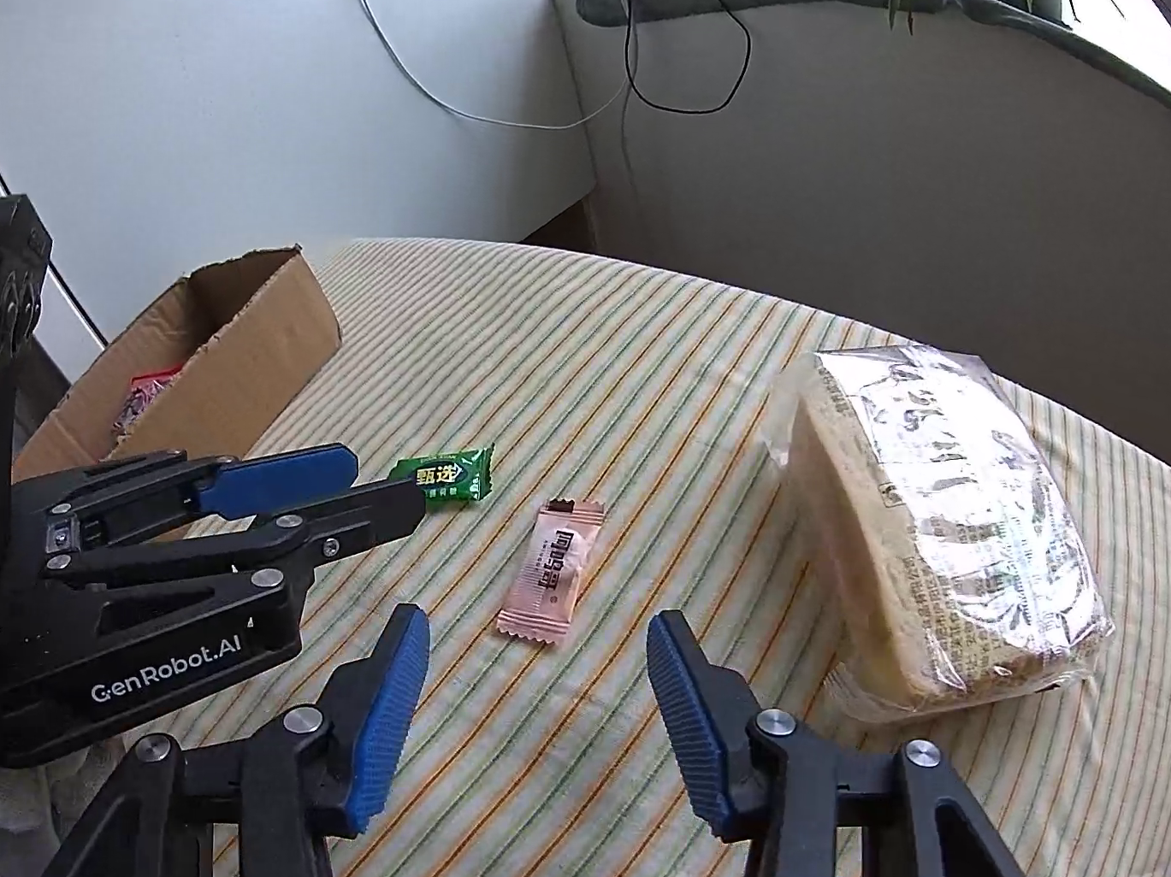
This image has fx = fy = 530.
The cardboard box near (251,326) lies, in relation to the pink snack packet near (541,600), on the left side of it in the image.
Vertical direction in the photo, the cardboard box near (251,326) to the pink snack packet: down.
